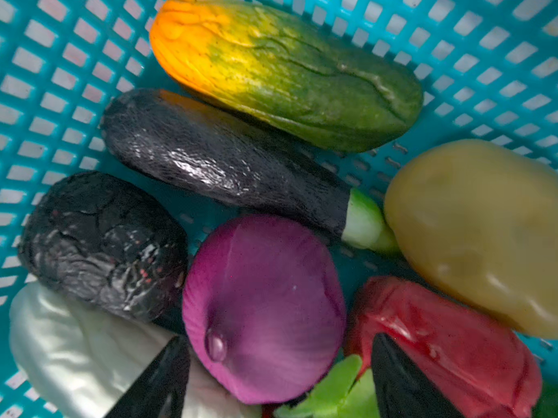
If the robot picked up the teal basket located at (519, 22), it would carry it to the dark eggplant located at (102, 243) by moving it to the left in the frame.
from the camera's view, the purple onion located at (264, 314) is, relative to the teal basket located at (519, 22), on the left.
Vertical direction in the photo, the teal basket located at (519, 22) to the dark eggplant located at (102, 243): down.
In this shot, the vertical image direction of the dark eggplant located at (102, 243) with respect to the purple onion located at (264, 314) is up.
